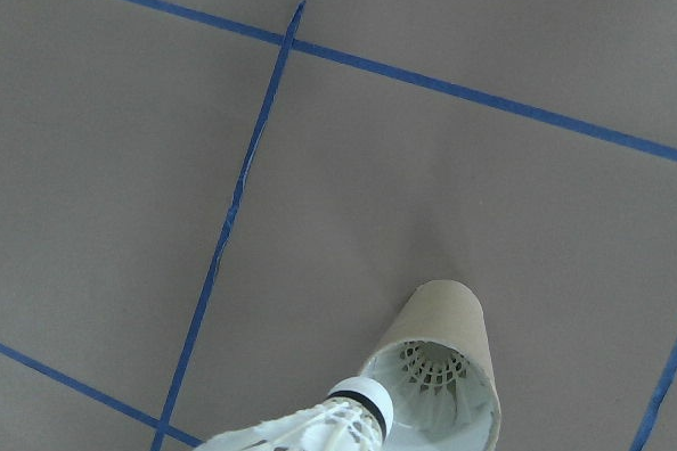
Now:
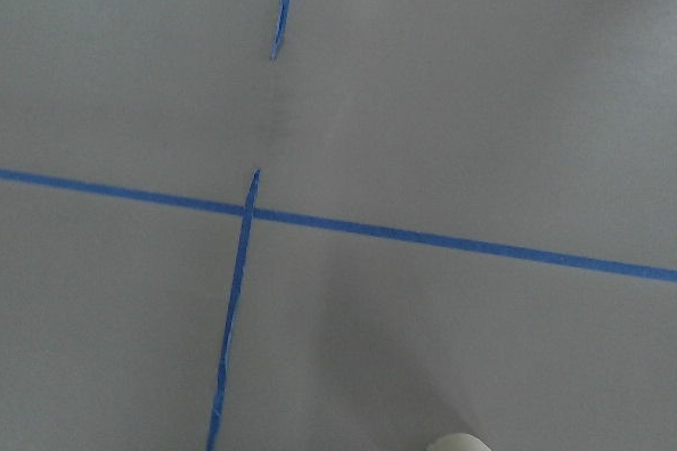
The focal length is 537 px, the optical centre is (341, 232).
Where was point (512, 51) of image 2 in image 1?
out of view
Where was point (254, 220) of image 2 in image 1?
[292, 50]
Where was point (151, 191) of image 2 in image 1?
[198, 8]
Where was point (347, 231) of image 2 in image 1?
[379, 72]
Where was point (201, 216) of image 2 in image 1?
[242, 39]
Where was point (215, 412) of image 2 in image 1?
[229, 225]
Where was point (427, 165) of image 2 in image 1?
[473, 16]
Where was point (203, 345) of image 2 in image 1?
[226, 163]
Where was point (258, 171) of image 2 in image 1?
[303, 2]
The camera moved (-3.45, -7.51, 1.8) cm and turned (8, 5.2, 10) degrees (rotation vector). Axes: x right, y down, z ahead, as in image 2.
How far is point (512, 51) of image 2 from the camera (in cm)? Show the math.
Same point in image 1: out of view, so can't triangulate
Estimated depth ≈ 47.9 cm
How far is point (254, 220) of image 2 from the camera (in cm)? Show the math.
Same point in image 1: (292, 50)
Lens distortion: small
With the camera's turn undone = (292, 50) rotated by (-8, -5.2, -10) degrees = (221, 143)
Parallax in y = 143 − 220 = -77 px
Pixels from centre = 143 − 232 = -89 px
Depth = (focal length × move down − pixels from centre × move ahead) / parallax = (537 × (-7.51) − (-89) × 1.8) / (-77) = (-4032.87 − (-160.2)) / (-77) = -3872.67 / (-77) = 50.3 cm
